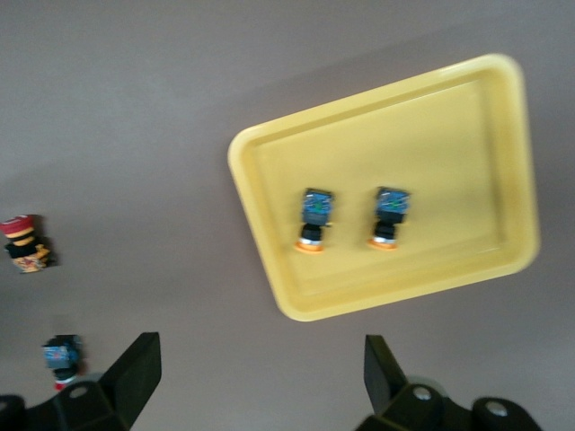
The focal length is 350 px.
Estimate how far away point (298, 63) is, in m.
0.403
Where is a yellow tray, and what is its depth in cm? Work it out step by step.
Location: (440, 135)
Edges: (255, 238), (529, 154)
Apparent size = √((529 - 255)² + (238 - 154)²) = 287 px
Actual size ≈ 33.8 cm
Depth = focal length × actual size / apparent size = 350 × 33.8 / 287 = 41.2 cm
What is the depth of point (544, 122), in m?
0.406
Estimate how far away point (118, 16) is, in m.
0.399
